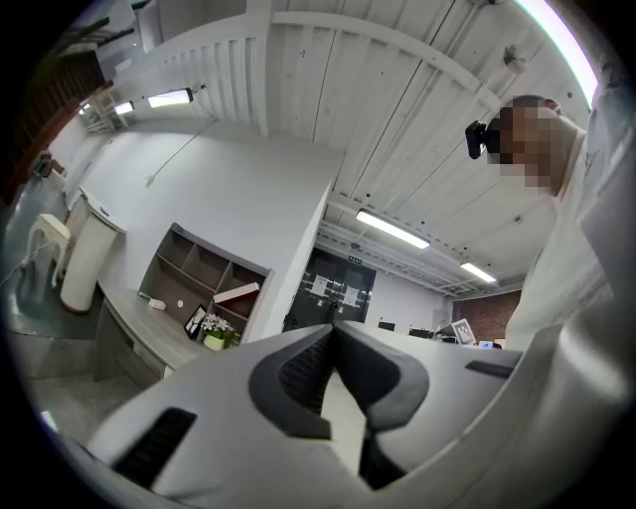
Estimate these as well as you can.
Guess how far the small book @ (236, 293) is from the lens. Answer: Roughly 2.4ft
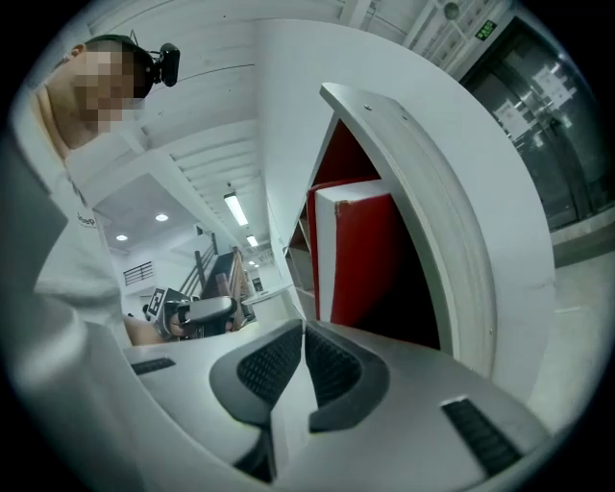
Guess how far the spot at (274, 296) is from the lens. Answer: Roughly 3.9ft
